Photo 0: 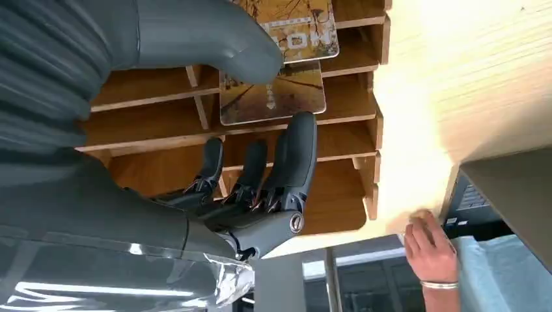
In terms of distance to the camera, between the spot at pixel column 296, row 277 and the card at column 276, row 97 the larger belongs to the spot at pixel column 296, row 277.
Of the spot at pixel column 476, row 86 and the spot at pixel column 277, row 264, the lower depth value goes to the spot at pixel column 476, row 86.
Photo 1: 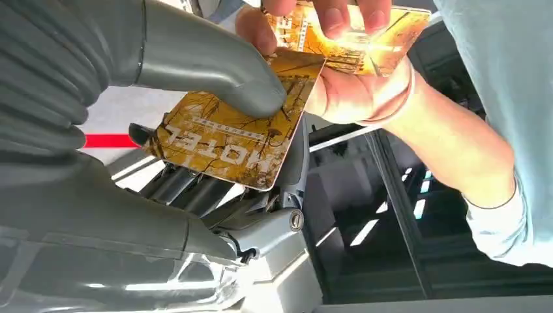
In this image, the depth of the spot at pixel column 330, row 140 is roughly 98 centimetres.
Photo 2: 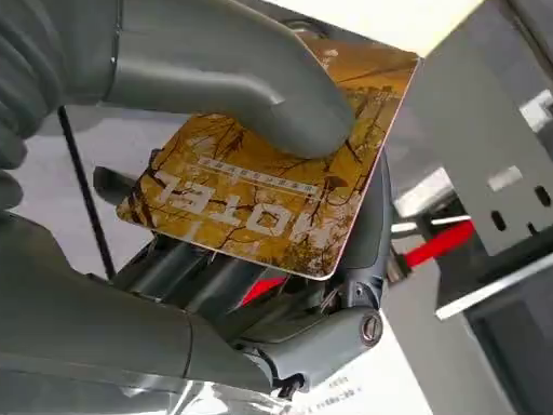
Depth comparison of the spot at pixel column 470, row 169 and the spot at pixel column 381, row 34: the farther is the spot at pixel column 470, row 169.
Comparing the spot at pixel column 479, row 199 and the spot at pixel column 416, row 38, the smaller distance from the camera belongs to the spot at pixel column 416, row 38.
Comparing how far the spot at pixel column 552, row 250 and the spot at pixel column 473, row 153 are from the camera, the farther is the spot at pixel column 473, row 153.
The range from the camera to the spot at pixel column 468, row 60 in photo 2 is 105 centimetres.
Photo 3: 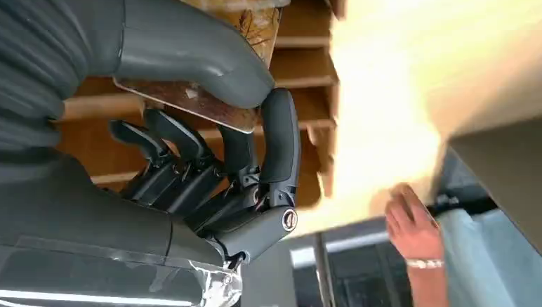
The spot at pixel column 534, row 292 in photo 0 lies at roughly 47 centimetres from the camera.
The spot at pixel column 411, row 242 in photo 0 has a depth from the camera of 51 centimetres.
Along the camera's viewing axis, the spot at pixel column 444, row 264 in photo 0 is 47 centimetres out.
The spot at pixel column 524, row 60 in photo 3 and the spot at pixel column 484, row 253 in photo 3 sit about 36 centimetres from each other.
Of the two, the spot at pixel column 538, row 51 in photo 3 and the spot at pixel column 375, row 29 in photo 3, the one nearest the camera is the spot at pixel column 375, row 29 in photo 3.
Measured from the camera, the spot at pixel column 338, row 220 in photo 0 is 24 centimetres away.
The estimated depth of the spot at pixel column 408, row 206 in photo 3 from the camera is 51 centimetres.
